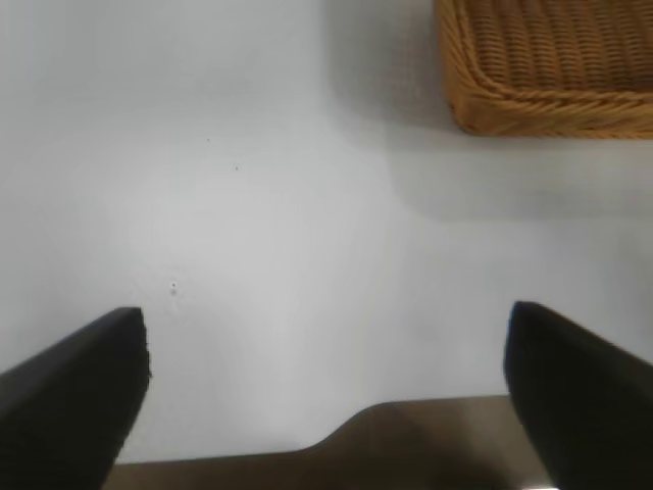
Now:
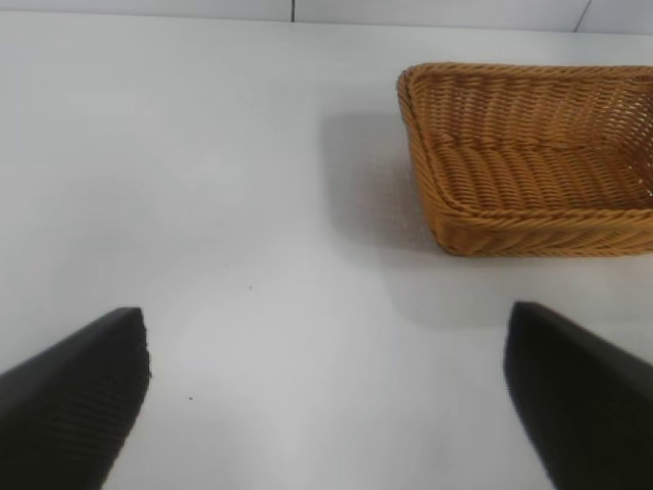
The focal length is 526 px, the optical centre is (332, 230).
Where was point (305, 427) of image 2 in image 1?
[297, 321]
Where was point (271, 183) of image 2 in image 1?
[262, 32]
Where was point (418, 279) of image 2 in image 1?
[429, 160]
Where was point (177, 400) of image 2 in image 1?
[158, 290]
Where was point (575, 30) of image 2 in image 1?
out of view
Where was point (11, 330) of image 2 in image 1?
out of view
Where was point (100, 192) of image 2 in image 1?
[54, 36]
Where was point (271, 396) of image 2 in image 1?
[261, 288]
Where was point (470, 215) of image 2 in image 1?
[502, 98]
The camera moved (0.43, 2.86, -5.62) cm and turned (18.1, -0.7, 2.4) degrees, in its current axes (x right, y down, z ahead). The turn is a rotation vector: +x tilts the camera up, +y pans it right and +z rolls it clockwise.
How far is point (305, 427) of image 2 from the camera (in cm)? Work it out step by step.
In image 1: (297, 321)
Lens distortion: small
Without the rotation = (297, 321) rotated by (-18.1, 0.7, -2.4) degrees = (308, 510)
Disparity in y = 510 - 427 = 83 px
Pixels from centre = 510 - 230 = 280 px
Depth = (focal length · move down - pixels from centre · move ahead) / disparity = (526 · 2.86 - 280 · (-5.62)) / 83 = (1504.36 - (-1573.6)) / 83 = 3077.96 / 83 = 37.1 cm
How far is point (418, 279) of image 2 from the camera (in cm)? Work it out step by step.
In image 1: (429, 160)
Lens distortion: small
Without the rotation = (429, 160) rotated by (-18.1, 0.7, -2.4) degrees = (437, 323)
Disparity in y = 323 - 279 = 44 px
Pixels from centre = 323 - 230 = 93 px
Depth = (focal length · move down - pixels from centre · move ahead) / disparity = (526 · 2.86 - 93 · (-5.62)) / 44 = (1504.36 - (-522.66)) / 44 = 2027.02 / 44 = 46.1 cm
